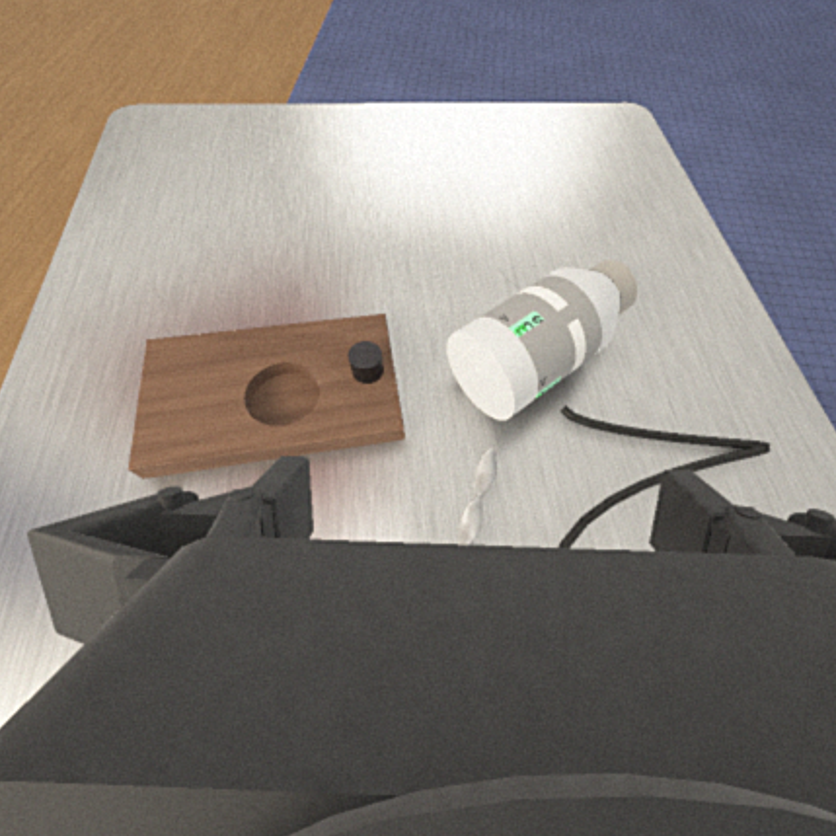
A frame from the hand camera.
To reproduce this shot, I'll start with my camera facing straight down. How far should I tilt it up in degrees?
28°
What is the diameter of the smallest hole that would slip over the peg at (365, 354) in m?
0.016 m
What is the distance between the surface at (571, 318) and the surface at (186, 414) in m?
0.185 m
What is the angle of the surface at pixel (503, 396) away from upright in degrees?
1°
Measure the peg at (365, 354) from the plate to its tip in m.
0.014 m
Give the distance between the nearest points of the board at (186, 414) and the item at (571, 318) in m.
0.028 m
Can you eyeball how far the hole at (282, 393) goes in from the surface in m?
0.010 m
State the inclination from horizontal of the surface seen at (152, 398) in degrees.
0°
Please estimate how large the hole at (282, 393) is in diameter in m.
0.036 m
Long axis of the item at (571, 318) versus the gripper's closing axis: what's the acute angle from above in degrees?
41°
